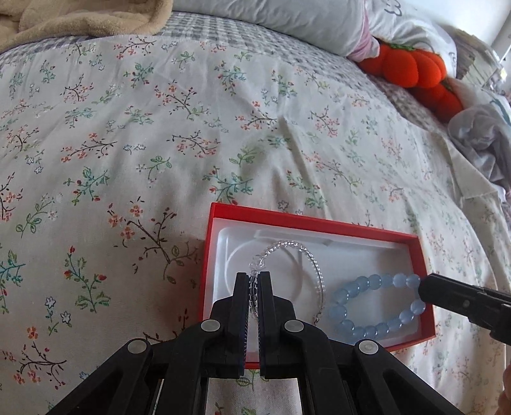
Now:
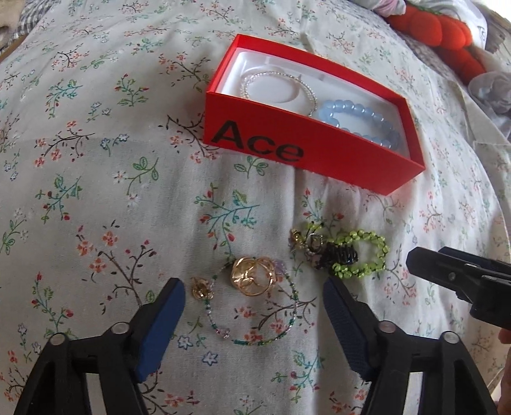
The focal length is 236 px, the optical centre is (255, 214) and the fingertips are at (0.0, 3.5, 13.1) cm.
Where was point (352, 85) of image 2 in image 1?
[361, 241]
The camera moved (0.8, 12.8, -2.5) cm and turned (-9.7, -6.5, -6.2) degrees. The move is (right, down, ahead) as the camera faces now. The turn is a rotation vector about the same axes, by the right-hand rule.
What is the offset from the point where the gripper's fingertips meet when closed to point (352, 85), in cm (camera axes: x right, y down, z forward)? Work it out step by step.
Same point in image 1: (361, 241)
Lens distortion: too large to triangulate
Estimated depth ≈ 18.9 cm
Right of the camera ≈ 9.3 cm
Down from the camera ≈ -12.4 cm
Offset = (right, down, depth) - fingertips = (9.3, -12.4, 18.9) - (0.0, 3.5, 13.1) = (9.3, -15.9, 5.8) cm
Between the fingers? no
